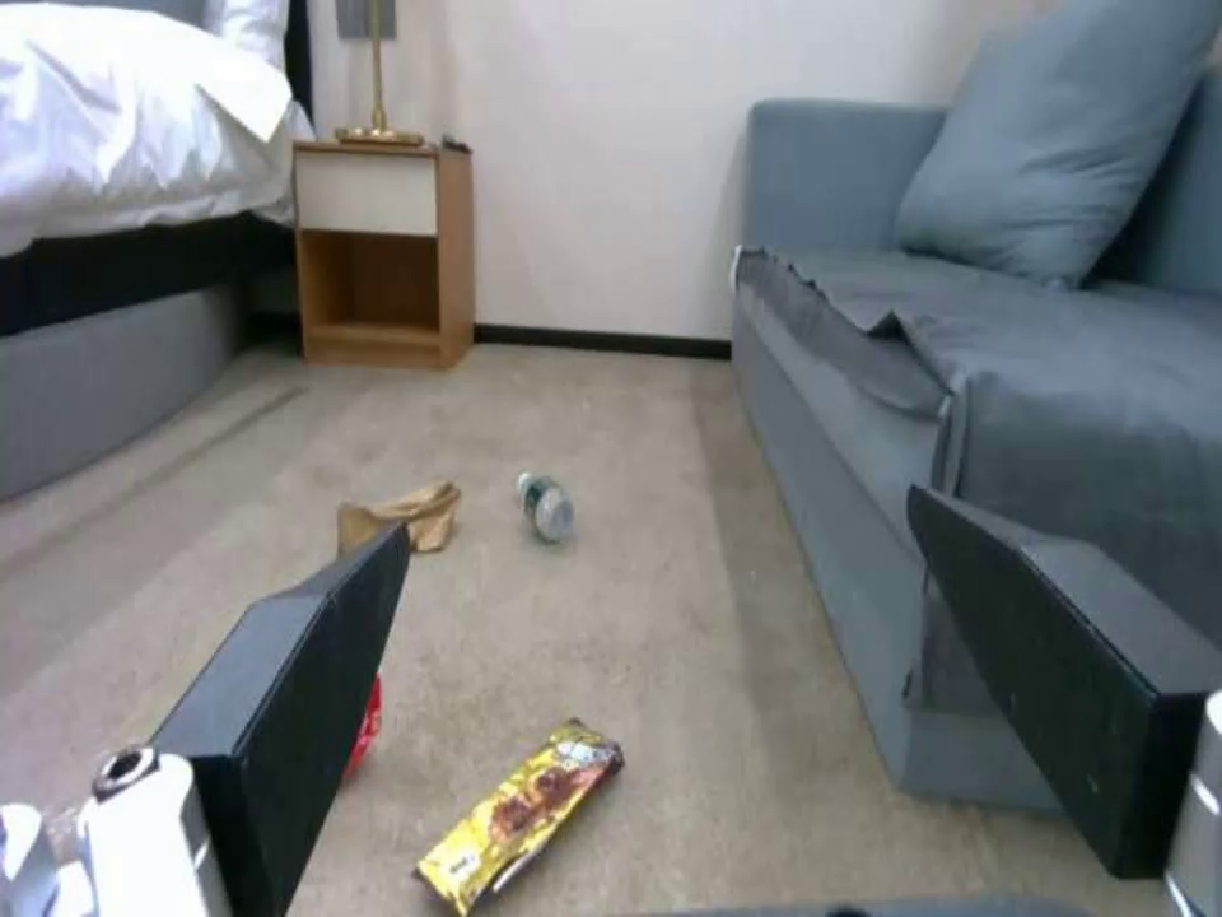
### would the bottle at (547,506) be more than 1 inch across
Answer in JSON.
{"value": true}

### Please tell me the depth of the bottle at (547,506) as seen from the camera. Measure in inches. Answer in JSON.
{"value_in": 35.8}

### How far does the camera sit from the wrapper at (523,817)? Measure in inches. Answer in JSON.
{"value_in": 20.4}

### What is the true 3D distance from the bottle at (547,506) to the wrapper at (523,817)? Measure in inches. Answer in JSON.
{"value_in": 16.8}

